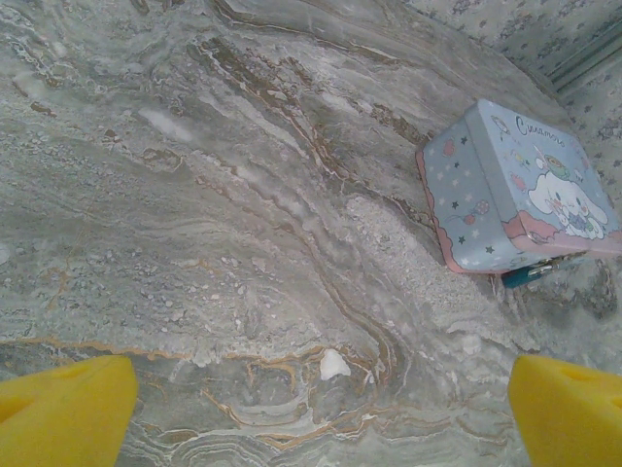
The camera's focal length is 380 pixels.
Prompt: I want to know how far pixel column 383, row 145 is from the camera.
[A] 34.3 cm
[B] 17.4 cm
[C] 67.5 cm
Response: [A] 34.3 cm

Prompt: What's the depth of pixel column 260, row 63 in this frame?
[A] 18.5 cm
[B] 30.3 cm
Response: [B] 30.3 cm

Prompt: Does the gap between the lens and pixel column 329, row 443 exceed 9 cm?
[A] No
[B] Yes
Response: [B] Yes

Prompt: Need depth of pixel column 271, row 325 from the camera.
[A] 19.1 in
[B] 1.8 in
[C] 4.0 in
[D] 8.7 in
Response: [D] 8.7 in

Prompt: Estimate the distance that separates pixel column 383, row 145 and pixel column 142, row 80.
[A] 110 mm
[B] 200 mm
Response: [B] 200 mm

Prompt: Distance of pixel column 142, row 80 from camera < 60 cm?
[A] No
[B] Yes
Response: [B] Yes

